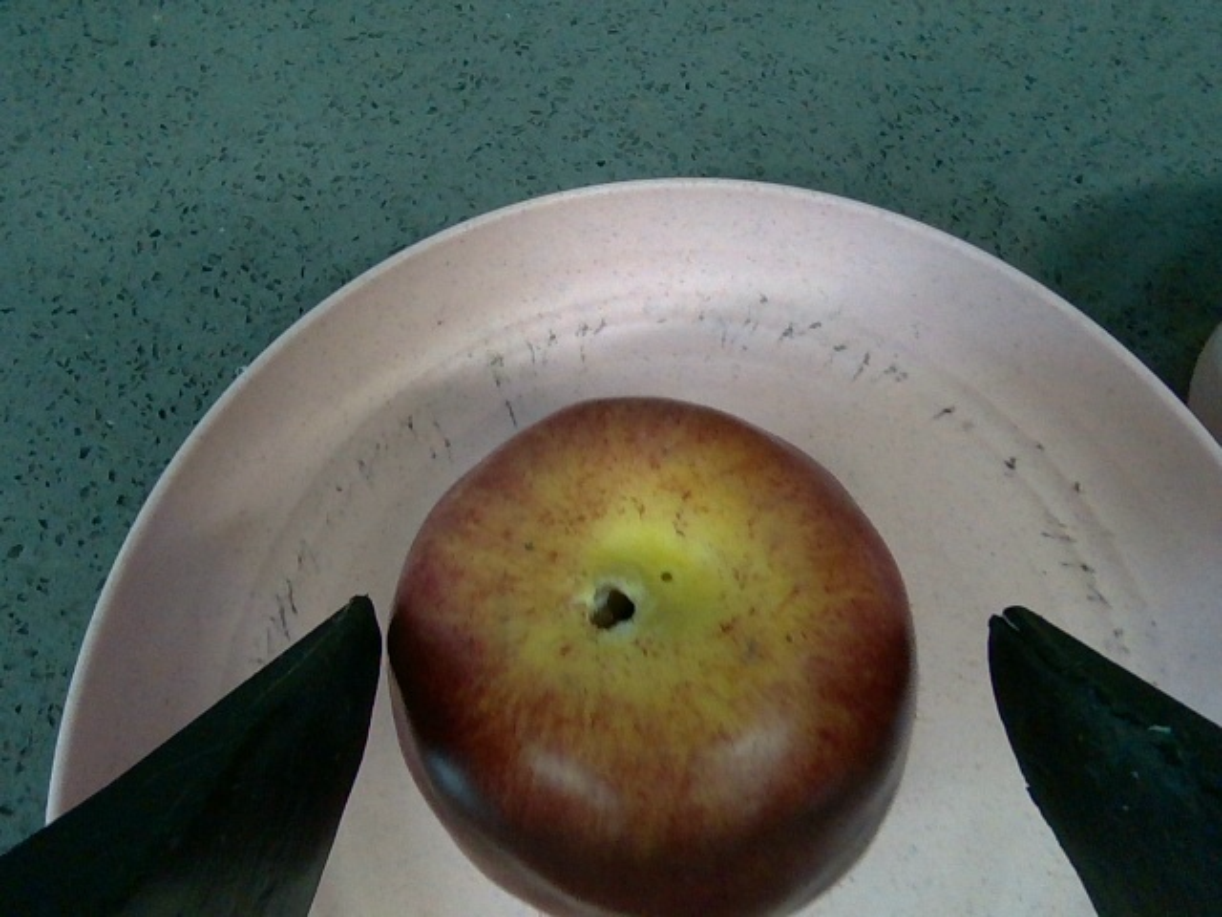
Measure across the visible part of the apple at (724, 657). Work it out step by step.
True span: about 6.5 cm
Opposite edges: (390, 657), (911, 657)
Apparent span = 911 - 390 = 521 px
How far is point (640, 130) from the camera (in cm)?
20.9
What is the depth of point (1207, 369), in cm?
17.4
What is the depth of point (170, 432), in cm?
17.3
